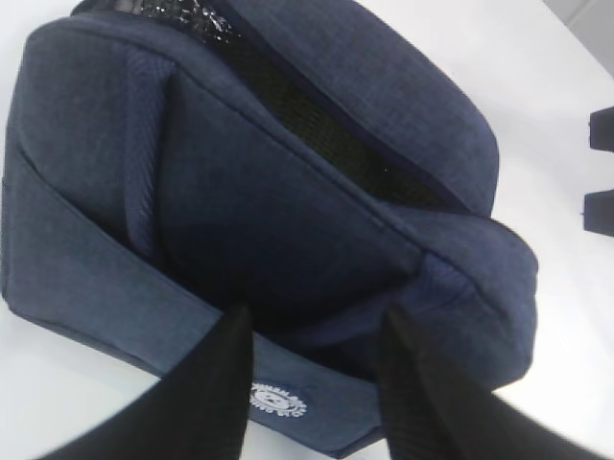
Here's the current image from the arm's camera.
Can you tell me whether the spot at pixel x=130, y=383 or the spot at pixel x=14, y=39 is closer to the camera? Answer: That's the spot at pixel x=130, y=383.
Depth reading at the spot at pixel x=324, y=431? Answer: That's 0.23 m.
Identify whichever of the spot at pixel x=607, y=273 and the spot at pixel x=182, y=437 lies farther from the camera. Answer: I'd go with the spot at pixel x=607, y=273.
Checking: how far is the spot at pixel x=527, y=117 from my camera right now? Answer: Its depth is about 0.48 m.
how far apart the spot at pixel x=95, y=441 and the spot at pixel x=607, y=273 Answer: Best guess: 0.46 m.
